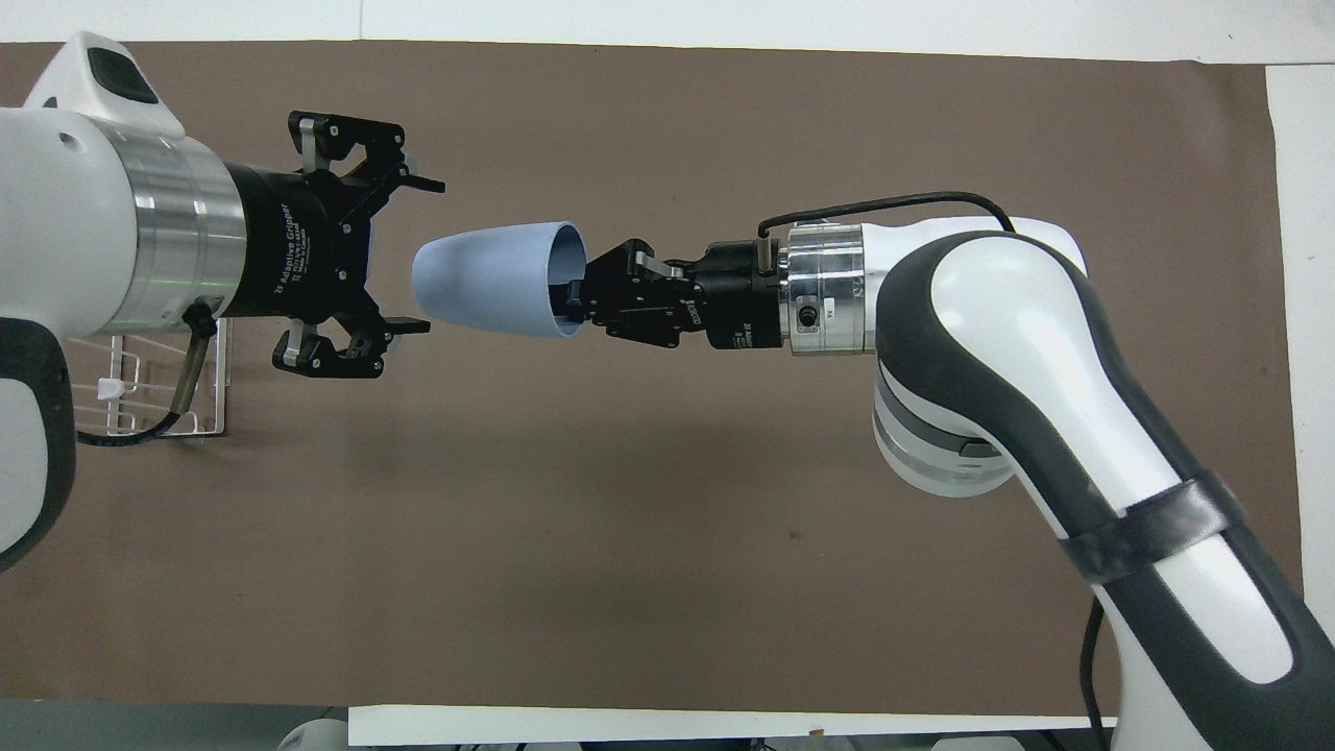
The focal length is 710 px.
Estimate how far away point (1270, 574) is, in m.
0.276
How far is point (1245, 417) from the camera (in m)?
0.847
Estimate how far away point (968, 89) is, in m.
0.886
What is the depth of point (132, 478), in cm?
84.3
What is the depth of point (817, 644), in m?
0.825
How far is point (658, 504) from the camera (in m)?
0.839
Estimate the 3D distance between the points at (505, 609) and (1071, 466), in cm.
67.9
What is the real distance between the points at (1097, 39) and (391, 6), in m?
0.886
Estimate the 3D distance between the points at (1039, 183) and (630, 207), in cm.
50.6
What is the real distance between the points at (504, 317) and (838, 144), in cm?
57.3
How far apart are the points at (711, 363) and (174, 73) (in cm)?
75.8
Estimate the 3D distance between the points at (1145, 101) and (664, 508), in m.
0.780
